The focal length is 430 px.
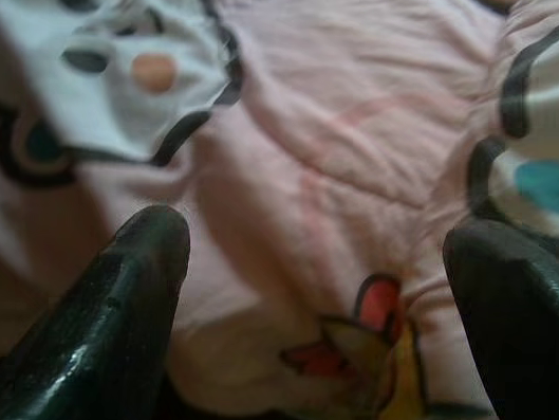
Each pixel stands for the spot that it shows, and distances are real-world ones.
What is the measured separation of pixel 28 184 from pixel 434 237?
209mm

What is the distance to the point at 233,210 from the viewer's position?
0.217 meters

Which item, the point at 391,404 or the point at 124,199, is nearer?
the point at 391,404

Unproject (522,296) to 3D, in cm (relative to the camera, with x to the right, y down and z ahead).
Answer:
(4.0, 1.4, 6.9)

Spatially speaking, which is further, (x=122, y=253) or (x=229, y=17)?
(x=229, y=17)

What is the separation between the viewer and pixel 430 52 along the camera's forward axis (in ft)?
0.822

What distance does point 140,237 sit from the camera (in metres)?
0.082

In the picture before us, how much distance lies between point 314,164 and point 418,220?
0.195 feet

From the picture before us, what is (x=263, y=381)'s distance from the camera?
9.09 inches

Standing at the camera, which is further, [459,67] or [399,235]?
[459,67]

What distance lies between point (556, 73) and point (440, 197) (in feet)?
0.228

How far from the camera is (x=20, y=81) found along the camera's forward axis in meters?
0.236

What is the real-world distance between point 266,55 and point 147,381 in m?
0.231

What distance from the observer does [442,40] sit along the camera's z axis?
255mm

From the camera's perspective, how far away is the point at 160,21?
10.64 inches

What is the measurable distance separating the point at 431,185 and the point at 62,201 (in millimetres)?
187

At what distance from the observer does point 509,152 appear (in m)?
0.179

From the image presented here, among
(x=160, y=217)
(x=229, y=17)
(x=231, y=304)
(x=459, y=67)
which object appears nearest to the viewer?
(x=160, y=217)

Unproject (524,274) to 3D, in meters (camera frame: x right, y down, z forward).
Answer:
(0.040, 0.011, 0.069)

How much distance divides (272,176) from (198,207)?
0.137ft

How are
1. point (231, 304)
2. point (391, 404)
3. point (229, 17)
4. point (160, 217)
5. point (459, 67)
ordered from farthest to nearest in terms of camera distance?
1. point (229, 17)
2. point (459, 67)
3. point (231, 304)
4. point (391, 404)
5. point (160, 217)

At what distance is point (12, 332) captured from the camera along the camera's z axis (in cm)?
26.8

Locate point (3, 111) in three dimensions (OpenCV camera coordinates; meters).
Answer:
(-0.157, -0.056, 0.245)
